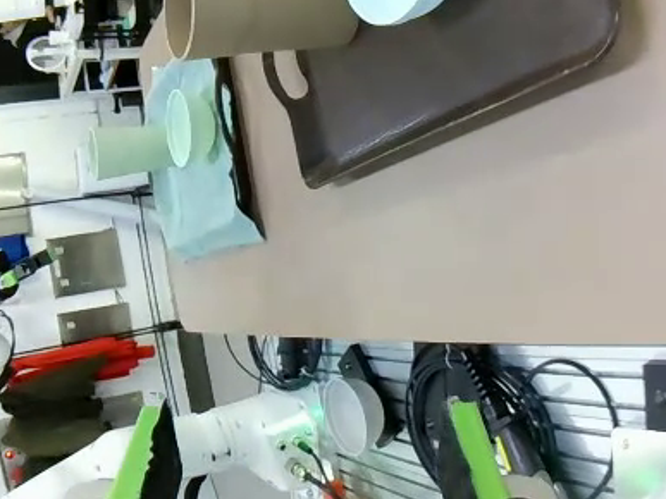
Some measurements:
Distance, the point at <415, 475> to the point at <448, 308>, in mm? ~429 mm
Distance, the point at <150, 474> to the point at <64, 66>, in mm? ~3161 mm
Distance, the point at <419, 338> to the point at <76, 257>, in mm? ~3882 mm
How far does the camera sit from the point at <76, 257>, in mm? ~3987 mm
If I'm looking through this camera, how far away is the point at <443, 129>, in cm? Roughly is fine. ~48 cm
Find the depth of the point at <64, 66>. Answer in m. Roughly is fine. ~2.83 m
